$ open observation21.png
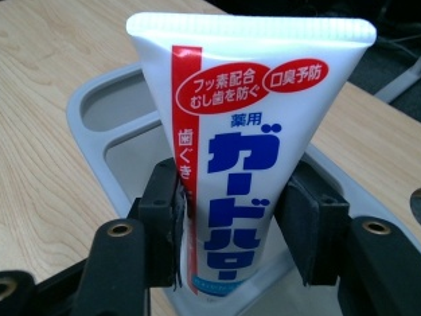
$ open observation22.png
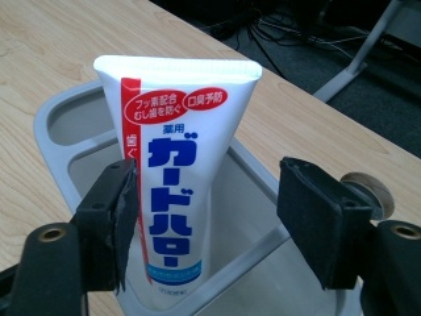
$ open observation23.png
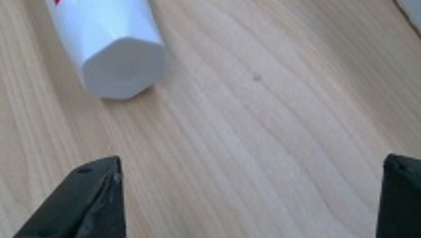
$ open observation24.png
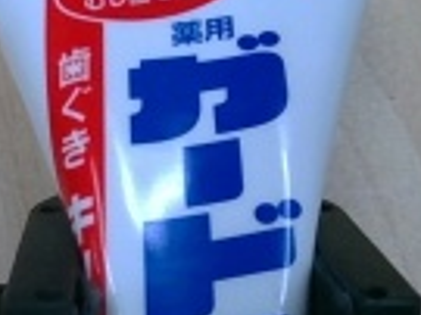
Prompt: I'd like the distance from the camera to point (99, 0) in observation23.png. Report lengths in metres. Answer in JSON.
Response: {"answer_m": 0.167}

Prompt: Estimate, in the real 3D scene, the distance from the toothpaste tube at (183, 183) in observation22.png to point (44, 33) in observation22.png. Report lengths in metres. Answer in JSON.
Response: {"answer_m": 0.355}

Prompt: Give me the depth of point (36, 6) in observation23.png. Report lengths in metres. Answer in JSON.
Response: {"answer_m": 0.212}

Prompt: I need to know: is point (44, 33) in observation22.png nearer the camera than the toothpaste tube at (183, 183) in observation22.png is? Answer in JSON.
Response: {"answer": false}

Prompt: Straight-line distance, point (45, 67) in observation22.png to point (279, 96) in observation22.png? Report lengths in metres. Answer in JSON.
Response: {"answer_m": 0.269}

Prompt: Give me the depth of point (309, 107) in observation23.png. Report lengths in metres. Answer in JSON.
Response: {"answer_m": 0.196}

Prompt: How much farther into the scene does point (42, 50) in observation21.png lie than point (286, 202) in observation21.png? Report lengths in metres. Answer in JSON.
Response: {"answer_m": 0.245}

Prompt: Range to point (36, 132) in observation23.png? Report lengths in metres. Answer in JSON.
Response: {"answer_m": 0.180}

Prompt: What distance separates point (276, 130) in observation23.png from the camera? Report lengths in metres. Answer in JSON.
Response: {"answer_m": 0.189}

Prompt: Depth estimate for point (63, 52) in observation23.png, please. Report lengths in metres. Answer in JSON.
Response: {"answer_m": 0.200}

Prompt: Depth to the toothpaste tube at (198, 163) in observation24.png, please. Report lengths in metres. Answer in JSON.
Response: {"answer_m": 0.078}

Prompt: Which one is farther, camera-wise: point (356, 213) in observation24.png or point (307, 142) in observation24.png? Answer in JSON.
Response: {"answer": "point (356, 213) in observation24.png"}

